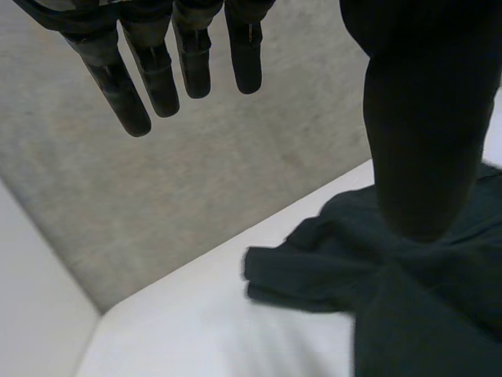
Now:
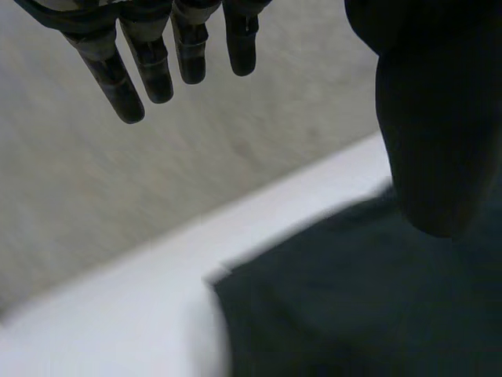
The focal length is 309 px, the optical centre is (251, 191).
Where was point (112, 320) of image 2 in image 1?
[198, 312]
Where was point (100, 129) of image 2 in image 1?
[170, 151]
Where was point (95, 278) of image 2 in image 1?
[173, 277]
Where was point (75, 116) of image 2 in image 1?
[149, 142]
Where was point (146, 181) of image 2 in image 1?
[209, 192]
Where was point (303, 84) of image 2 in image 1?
[344, 94]
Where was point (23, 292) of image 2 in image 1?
[116, 290]
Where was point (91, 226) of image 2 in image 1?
[166, 234]
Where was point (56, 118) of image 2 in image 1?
[135, 144]
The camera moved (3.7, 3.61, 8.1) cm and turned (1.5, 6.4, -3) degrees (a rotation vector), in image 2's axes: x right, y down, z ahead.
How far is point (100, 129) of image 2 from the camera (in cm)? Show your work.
In image 1: (170, 151)
Lens distortion: small
Without the rotation = (170, 151) rotated by (-1.5, -6.4, 3) degrees = (134, 153)
Shift in x = 134 - 100 = 34 px
Pixels from centre = 134 - 251 = -117 px
Depth = (focal length * move right - pixels from centre * move ahead) / shift = (309 * 3.7 - (-117) * 8.1) / 34 = (1143.3 - (-947.7)) / 34 = 2091 / 34 = 61.5 cm
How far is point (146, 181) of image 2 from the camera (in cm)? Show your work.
In image 1: (209, 192)
Lens distortion: small
Without the rotation = (209, 192) rotated by (-1.5, -6.4, 3) degrees = (173, 197)
Shift in x = 173 - 146 = 27 px
Pixels from centre = 173 - 251 = -78 px
Depth = (focal length * move right - pixels from centre * move ahead) / shift = (309 * 3.7 - (-78) * 8.1) / 27 = (1143.3 - (-631.8)) / 27 = 1775.1 / 27 = 65.7 cm
